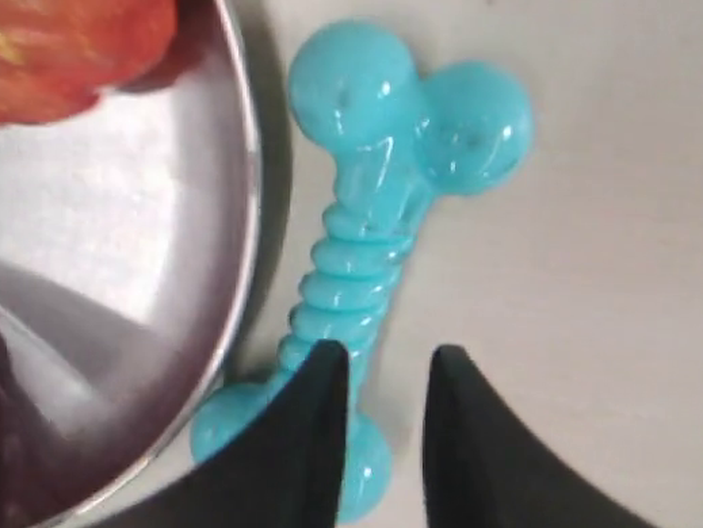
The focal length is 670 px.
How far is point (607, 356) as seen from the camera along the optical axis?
0.654 ft

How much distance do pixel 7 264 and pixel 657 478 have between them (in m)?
0.208

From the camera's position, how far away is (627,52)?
0.165m

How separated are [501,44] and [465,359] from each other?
93 millimetres

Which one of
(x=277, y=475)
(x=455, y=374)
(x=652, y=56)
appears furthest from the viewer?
(x=652, y=56)

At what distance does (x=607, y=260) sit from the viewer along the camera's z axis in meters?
0.188

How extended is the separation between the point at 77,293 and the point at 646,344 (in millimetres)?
168

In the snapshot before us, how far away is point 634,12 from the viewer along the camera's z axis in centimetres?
16.1

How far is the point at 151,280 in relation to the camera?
19.7 cm

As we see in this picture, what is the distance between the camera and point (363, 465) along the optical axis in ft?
0.638

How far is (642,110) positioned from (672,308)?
0.194ft

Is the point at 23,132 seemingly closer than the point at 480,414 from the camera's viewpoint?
No

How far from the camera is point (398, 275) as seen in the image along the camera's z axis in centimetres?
17.7

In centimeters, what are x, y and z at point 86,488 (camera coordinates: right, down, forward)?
(-8.2, 6.9, 21.5)

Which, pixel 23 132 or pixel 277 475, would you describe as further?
pixel 23 132

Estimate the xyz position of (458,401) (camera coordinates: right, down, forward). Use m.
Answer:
(0.015, 0.019, 0.095)

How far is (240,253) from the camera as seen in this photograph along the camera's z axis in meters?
0.185

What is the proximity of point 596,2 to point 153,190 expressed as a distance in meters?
0.126

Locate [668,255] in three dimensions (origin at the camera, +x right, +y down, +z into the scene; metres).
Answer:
(0.089, -0.003, 0.186)

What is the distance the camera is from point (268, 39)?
6.69 inches

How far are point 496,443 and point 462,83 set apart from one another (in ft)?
0.317

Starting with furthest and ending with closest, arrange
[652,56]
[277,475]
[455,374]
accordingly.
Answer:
1. [652,56]
2. [455,374]
3. [277,475]
